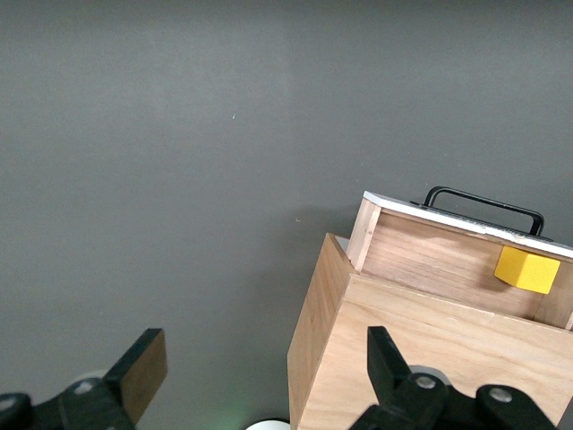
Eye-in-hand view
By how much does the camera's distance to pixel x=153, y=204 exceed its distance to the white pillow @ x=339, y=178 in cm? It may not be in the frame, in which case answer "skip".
skip
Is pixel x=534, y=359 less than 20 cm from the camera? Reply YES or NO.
NO.
